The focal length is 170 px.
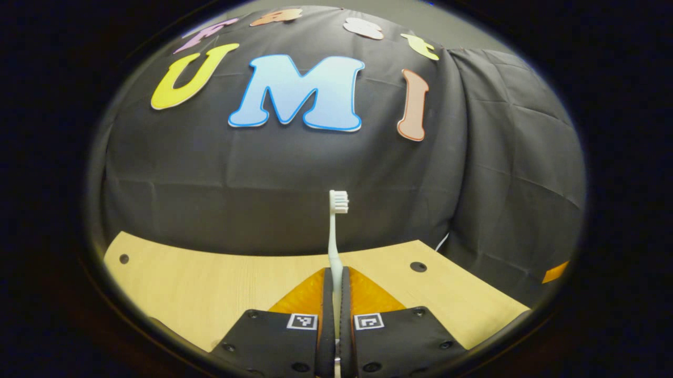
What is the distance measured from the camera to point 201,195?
0.382 meters

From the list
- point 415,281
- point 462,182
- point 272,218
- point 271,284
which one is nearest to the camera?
point 271,284

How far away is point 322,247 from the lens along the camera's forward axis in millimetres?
550

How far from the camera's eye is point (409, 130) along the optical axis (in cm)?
54.6

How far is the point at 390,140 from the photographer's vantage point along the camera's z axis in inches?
21.12

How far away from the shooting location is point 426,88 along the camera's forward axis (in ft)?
1.735

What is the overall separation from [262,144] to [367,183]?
0.358 m

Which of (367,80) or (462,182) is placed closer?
(367,80)

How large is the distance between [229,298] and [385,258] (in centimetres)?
46.8

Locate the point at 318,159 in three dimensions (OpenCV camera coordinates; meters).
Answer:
(-0.057, -0.108, 0.482)

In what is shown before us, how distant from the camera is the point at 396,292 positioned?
1.051 ft

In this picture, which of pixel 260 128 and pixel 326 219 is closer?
pixel 260 128

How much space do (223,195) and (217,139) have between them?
0.190 meters

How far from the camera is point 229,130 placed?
0.383 metres

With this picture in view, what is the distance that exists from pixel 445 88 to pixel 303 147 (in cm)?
80.2

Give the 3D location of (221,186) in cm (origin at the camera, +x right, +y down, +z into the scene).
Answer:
(-34.0, -1.6, 40.5)

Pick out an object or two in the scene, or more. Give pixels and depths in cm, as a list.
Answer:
- white toothbrush (336, 202): 15.7 cm

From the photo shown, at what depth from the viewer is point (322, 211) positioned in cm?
52.1
